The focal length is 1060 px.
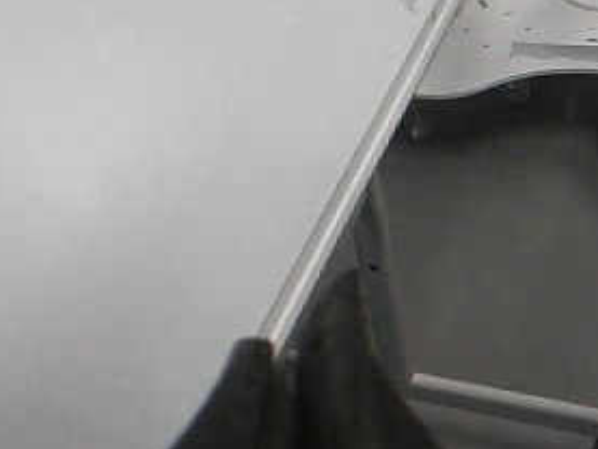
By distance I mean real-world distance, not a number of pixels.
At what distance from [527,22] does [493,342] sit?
616 millimetres

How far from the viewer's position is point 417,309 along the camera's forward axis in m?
1.58

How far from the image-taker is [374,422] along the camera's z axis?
0.326 ft

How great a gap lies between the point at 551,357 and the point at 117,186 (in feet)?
3.52

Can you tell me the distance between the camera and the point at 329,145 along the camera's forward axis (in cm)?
62.3

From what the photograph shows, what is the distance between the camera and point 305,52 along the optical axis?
62.2cm

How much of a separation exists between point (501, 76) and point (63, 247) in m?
1.37

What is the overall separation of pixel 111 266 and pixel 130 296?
0.057ft

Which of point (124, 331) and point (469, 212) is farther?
point (469, 212)

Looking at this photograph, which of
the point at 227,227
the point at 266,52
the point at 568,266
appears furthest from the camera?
the point at 568,266

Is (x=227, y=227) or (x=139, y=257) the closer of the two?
(x=139, y=257)

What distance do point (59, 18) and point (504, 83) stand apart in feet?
4.48

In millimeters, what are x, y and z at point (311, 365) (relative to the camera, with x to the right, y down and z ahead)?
(1, 15, 114)

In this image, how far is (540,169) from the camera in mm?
1761

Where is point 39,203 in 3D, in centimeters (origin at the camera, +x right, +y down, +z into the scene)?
(-11.8, -0.9, 48.3)

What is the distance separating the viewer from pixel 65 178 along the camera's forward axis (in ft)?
1.62

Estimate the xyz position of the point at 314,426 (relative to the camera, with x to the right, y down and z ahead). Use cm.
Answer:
(0.2, 2.0, 10.8)

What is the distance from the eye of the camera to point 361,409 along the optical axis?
0.10 meters

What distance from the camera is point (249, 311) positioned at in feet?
1.81

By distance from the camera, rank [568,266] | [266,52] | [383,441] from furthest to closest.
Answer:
[568,266], [266,52], [383,441]

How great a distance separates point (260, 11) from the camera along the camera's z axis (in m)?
0.60

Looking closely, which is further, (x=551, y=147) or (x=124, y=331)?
(x=551, y=147)

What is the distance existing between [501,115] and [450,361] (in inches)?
22.50
